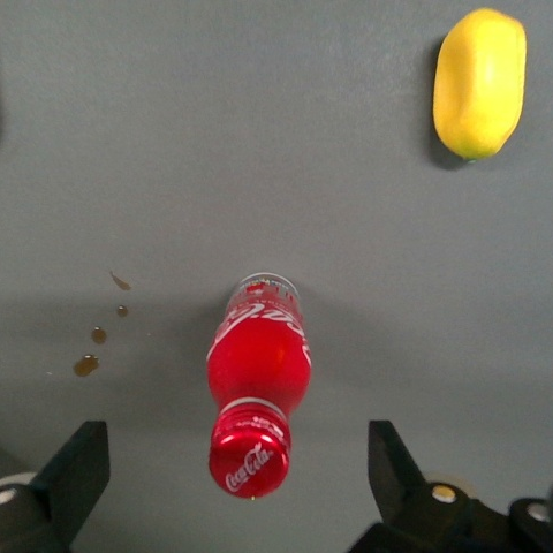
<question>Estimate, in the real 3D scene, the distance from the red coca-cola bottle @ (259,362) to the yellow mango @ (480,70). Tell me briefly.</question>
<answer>Looks like 20.4 cm.</answer>
